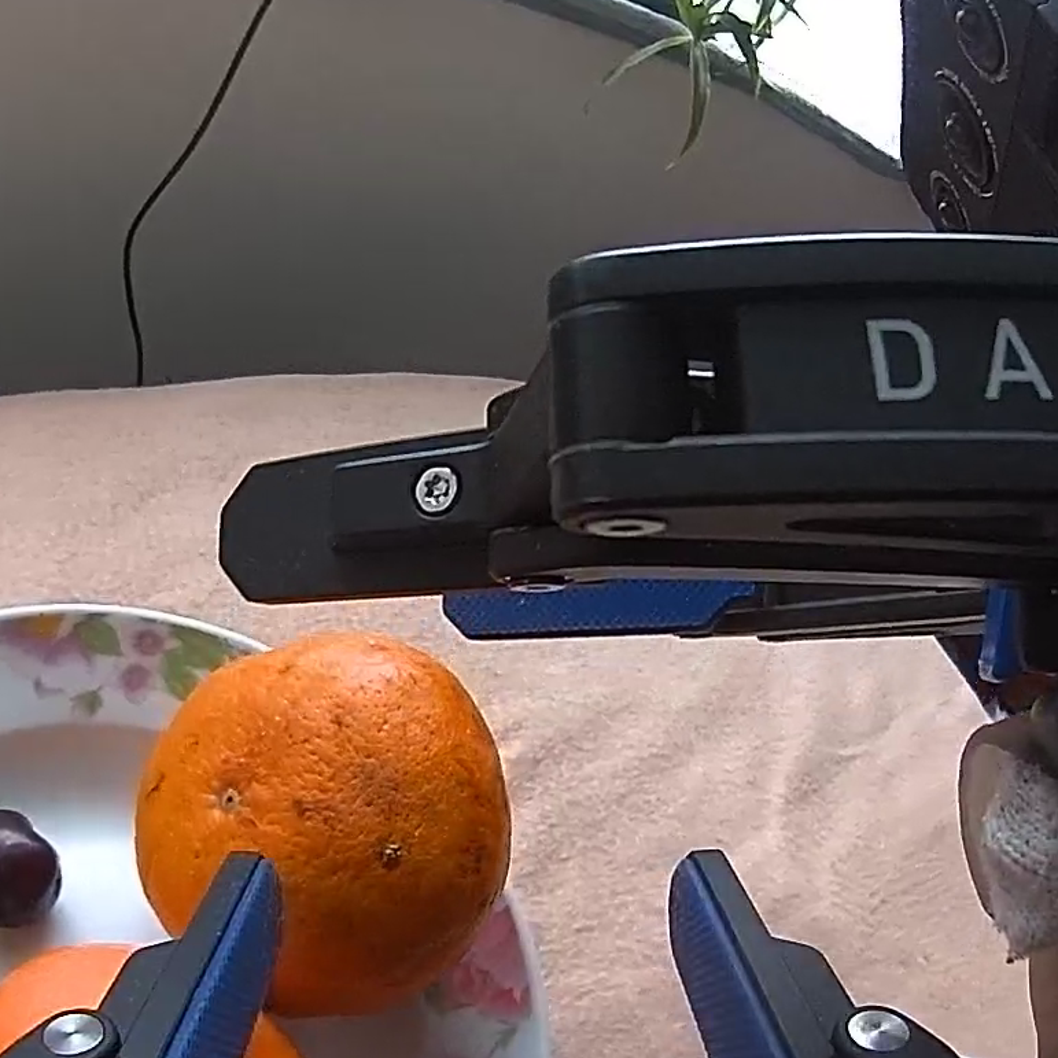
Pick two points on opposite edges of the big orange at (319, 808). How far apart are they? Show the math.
True span ~ 6.7 cm
Edge pixels: (182, 704), (477, 928)
Span in pixels = sqrt((477 - 182)**2 + (928 - 704)**2) = 370 px
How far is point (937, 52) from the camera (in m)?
0.092
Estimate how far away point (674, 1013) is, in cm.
20.7
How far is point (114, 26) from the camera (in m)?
0.268
